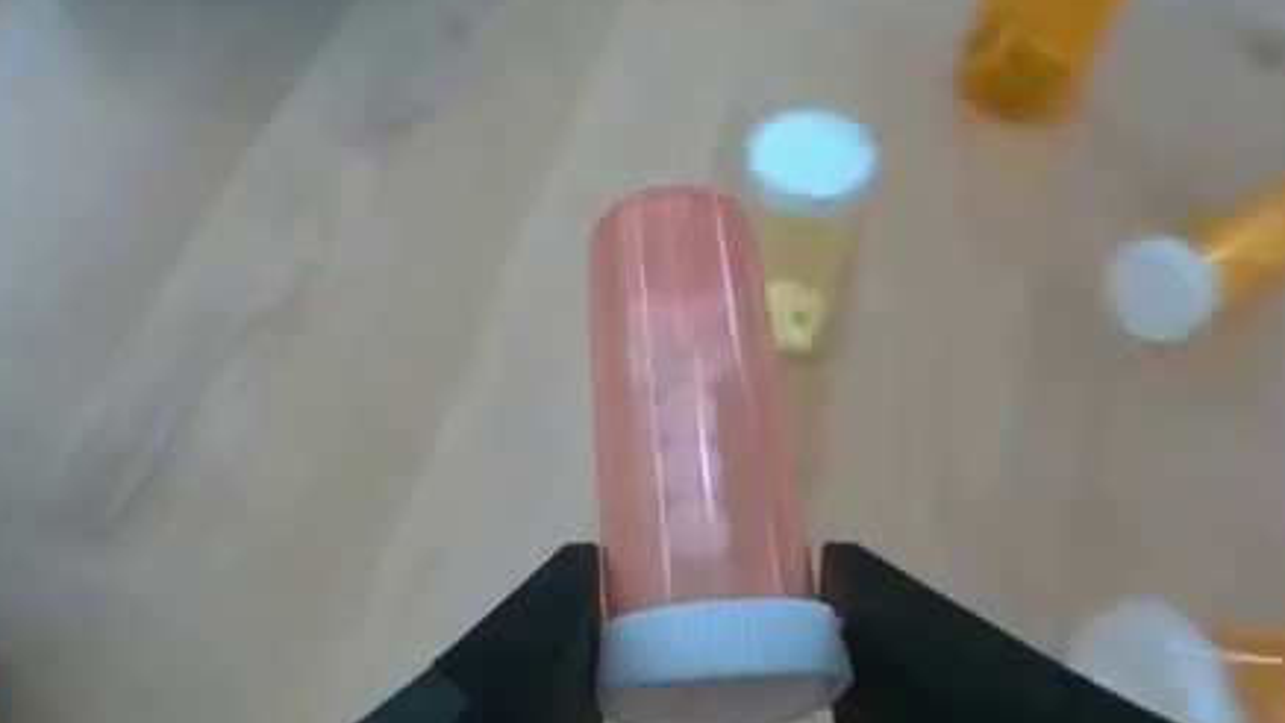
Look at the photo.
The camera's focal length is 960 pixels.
Question: check: width of the white cap located at [810, 151] < 3 inches? Write 1 for yes and 0 for no.
Answer: 1

Question: Do you think the white cap located at [810, 151] or the pale orange medicine bottle located at [718, 639] is closer to the camera?
Answer: the pale orange medicine bottle

Question: How far is the white cap located at [810, 151] to the pale orange medicine bottle located at [718, 639]?
Answer: 5.6 inches

